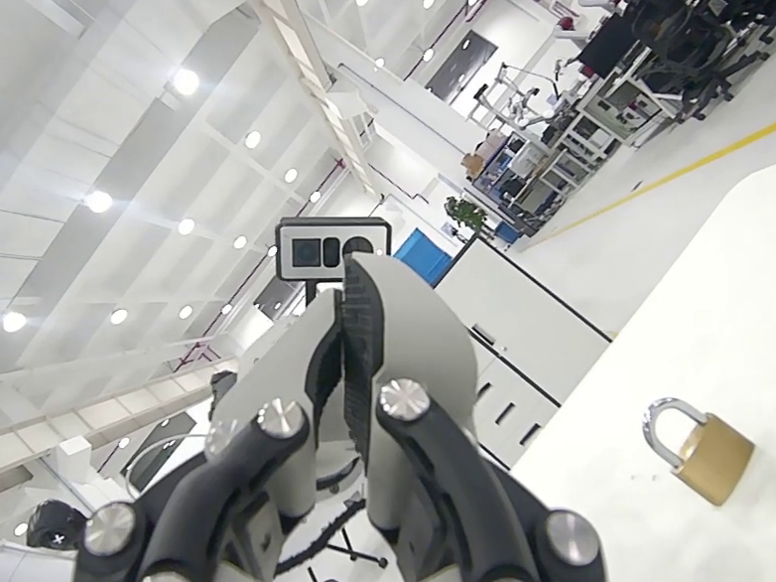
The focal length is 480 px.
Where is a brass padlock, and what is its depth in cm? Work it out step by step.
Position in the image: (713, 459)
Endpoints: (673, 472), (716, 415)
Apparent size = sqrt((716 - 673)**2 + (472 - 415)**2) = 71 px
Actual size ~ 4.3 cm
Depth = focal length * actual size / apparent size = 480 * 4.3 / 71 = 29.1 cm
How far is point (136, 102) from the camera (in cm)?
350.8
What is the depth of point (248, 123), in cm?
499.8
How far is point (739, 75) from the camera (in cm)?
359.0
